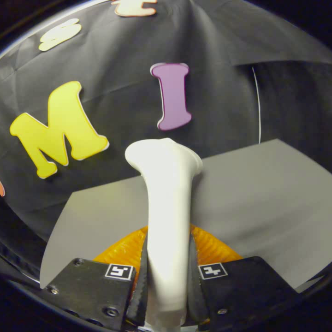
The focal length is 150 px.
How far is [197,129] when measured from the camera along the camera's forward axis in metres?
0.528

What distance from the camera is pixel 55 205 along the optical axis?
531mm

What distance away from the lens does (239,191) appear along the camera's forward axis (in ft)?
0.575

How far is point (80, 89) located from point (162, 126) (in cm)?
33.9

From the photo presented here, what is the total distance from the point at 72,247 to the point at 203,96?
0.590 m

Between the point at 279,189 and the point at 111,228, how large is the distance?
239mm

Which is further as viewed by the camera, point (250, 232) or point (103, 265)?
point (250, 232)

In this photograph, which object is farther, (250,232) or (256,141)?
(256,141)

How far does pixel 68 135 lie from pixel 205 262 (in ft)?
1.798

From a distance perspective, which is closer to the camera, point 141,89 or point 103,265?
point 103,265

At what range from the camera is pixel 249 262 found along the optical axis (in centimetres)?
5.8

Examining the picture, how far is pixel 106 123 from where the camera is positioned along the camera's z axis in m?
0.458

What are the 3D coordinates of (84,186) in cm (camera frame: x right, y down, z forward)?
(-33.4, 9.2, 53.4)

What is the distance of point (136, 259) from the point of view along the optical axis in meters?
0.081

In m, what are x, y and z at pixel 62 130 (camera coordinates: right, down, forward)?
(-0.363, -0.144, 0.411)

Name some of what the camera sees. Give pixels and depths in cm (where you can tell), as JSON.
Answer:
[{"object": "cloth wall", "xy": [110, 83], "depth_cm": 39.3}, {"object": "white plastic garment steamer", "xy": [166, 207]}]

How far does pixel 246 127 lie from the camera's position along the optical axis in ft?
1.646

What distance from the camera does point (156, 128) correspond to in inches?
20.05
